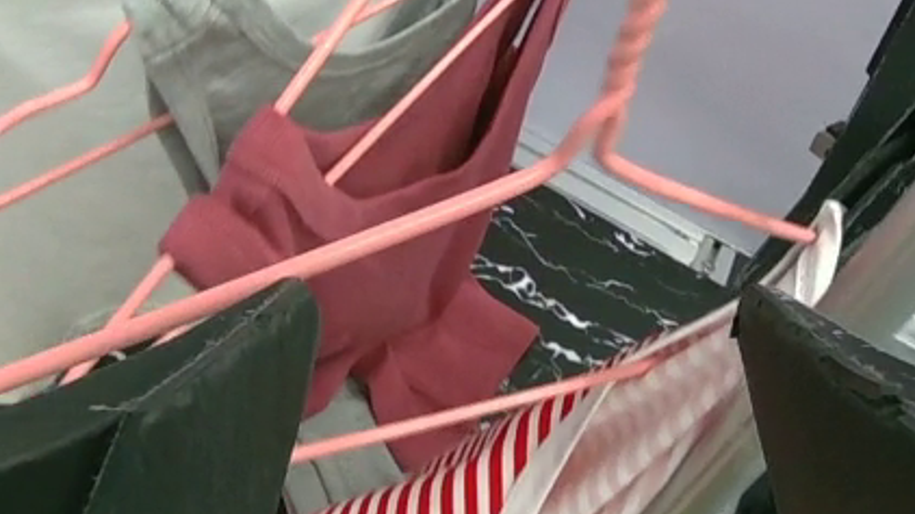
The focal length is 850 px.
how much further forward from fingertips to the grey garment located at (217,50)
5.8 inches.

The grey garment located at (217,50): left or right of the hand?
Left.

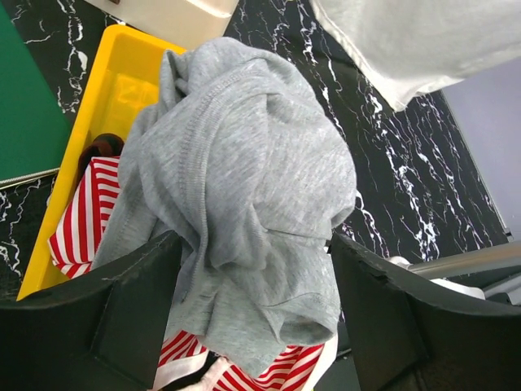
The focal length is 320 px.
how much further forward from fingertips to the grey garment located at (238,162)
0.9 inches.

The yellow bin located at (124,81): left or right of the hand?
Left.

